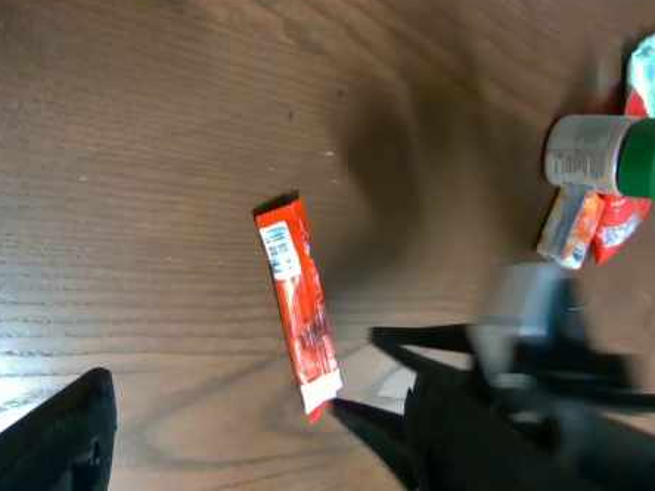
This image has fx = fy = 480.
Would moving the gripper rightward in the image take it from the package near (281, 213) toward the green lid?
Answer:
yes
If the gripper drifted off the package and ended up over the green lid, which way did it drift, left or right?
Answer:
right
